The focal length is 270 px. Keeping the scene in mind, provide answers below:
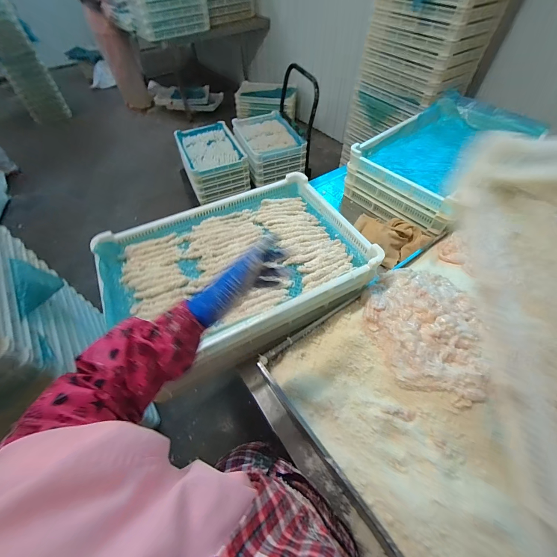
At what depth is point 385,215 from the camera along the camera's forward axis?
941 millimetres

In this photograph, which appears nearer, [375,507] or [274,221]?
[375,507]

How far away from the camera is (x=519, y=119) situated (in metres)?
1.017

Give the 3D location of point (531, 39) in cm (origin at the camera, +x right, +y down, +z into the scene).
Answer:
(144.6, -136.6, 155.9)

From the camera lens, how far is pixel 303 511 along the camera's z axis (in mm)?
311

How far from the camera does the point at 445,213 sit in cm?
76.7

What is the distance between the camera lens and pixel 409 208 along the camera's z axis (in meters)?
0.851

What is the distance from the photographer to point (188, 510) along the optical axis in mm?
220

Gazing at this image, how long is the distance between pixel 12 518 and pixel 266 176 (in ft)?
7.056

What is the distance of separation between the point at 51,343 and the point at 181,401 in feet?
2.442

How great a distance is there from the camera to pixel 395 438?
49.4 cm

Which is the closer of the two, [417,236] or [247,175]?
[417,236]

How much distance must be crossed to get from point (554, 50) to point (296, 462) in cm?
243.0

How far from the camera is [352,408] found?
0.518m

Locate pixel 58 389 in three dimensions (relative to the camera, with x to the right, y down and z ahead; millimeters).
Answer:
(-244, 123, 304)

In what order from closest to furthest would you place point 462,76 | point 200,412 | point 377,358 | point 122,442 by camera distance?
point 122,442
point 377,358
point 200,412
point 462,76

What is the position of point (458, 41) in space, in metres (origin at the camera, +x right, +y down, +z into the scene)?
(0.922, -1.214, 1.401)

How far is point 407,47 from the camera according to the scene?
63.13 inches

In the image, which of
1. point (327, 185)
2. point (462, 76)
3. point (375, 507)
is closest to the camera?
point (375, 507)

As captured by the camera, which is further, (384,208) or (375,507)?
(384,208)

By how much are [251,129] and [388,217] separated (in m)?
1.754

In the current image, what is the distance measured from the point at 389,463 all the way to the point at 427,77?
1.956 metres

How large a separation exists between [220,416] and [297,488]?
3.587ft
